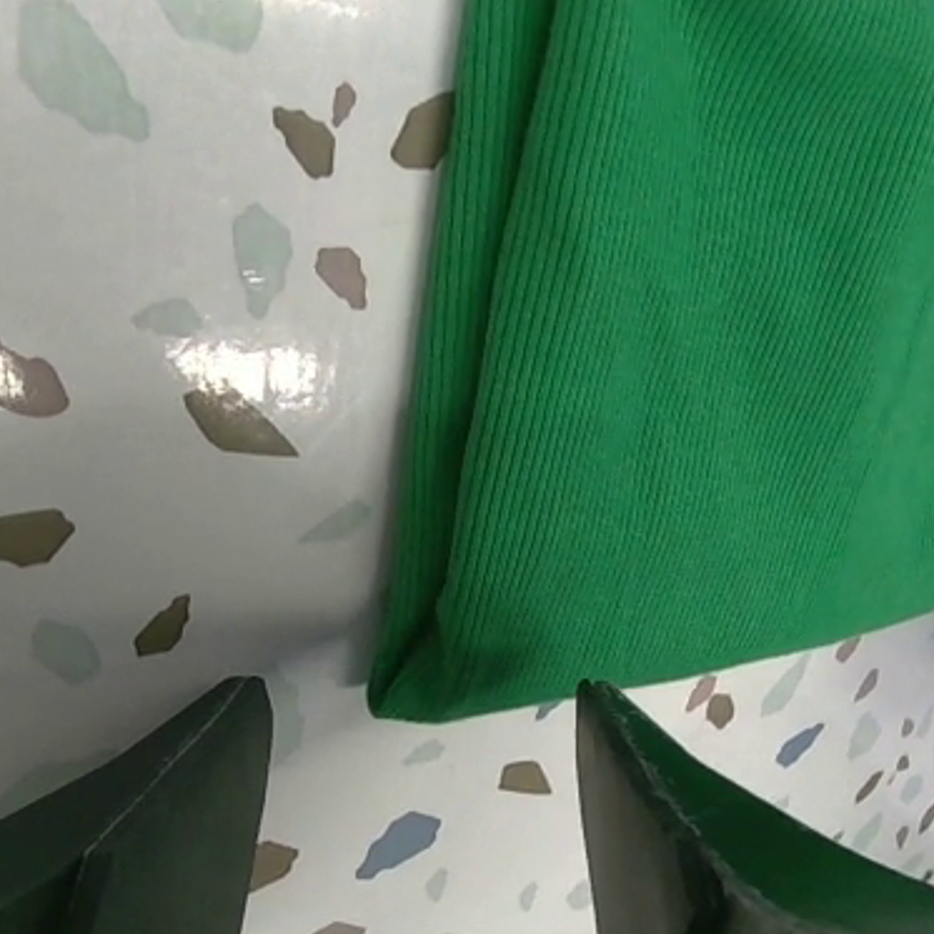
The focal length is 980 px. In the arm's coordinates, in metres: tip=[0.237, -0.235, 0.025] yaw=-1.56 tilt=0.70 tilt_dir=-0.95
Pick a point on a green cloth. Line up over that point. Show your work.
Green cloth: at (802, 201)
Spot straight below the gripper: (378, 661)
Offset right in the picture ≈ 0.068 m
Offset up in the picture ≈ 0.068 m
Picture right, in the arm's axes = (cos(yaw), sin(yaw)) = (cos(-1.56), sin(-1.56)) = (0.011, -1.000)
Picture up, in the arm's axes = (-sin(yaw), cos(yaw)) = (1.000, 0.011)
Move = offset right × picture right + offset up × picture up = 0.068 × (0.011, -1.000) + 0.068 × (1.000, 0.011) = (0.069, -0.067) m
New position = tip + move = (0.237, -0.235) + (0.069, -0.067) = (0.306, -0.302) m
Distance to move = √(0.069² + (-0.067)²) = 0.096 m
Lined up before moving (within 0.02 m)? 0.096 ≥ 0.02, so no
